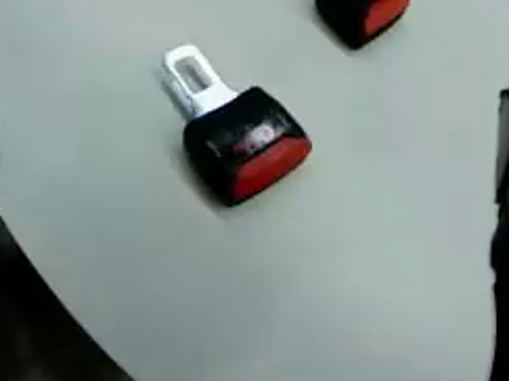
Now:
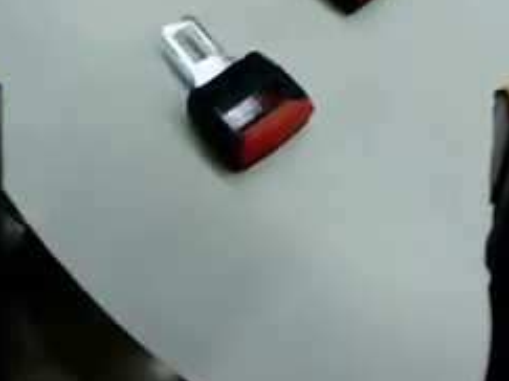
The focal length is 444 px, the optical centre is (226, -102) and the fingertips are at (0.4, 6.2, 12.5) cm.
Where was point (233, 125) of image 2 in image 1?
[228, 160]
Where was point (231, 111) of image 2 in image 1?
[227, 146]
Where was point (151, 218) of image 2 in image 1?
[143, 249]
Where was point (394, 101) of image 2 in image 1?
[398, 139]
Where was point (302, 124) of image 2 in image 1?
[299, 162]
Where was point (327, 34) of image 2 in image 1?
[333, 69]
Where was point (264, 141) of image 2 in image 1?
[260, 177]
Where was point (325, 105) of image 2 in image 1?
[324, 143]
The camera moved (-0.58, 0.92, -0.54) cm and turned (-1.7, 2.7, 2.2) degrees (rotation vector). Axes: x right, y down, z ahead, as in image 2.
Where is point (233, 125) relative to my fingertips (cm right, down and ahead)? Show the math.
Same point in image 1: (228, 160)
Lens distortion: too large to triangulate
Estimated depth ~ 18.5 cm
Right of the camera ~ 0.3 cm
Down from the camera ~ 10.4 cm
From the fingertips = (right, down, depth) - fingertips = (0.3, 10.4, 18.5) - (0.4, 6.2, 12.5) = (-0.1, 4.2, 6.0) cm
Would closing now pinch that exact spot? no
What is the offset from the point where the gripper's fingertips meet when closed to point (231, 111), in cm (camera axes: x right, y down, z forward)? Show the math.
Same point in image 1: (227, 146)
Lens distortion: too large to triangulate
Estimated depth ~ 18.9 cm
Right of the camera ~ 0.2 cm
Down from the camera ~ 9.9 cm
From the fingertips = (right, down, depth) - fingertips = (0.2, 9.9, 18.9) - (0.4, 6.2, 12.5) = (-0.2, 3.7, 6.4) cm
Would closing now pinch that exact spot? no
